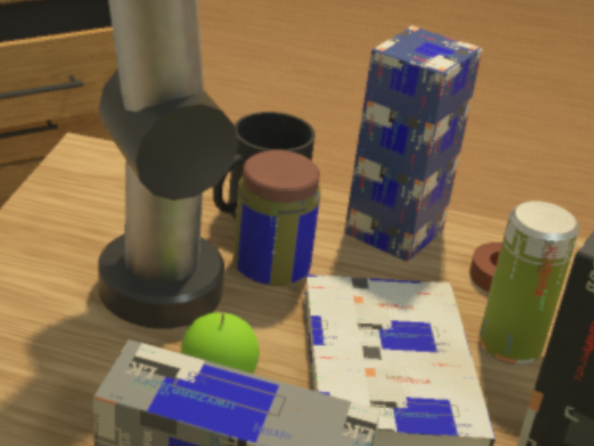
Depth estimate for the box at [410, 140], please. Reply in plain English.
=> Estimated at 94.1 cm.
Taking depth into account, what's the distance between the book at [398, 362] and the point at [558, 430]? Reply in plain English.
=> Roughly 13.0 cm in a straight line.
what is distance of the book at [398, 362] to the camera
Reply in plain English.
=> Maybe 85.1 cm.
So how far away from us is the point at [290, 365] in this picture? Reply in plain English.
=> Looks like 86.4 cm.
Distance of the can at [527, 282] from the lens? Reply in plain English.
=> Depth: 84.5 cm.
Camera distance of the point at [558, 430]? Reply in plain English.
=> The point at [558, 430] sits about 78.8 cm away.
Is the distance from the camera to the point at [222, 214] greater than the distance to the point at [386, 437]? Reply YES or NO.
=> YES.
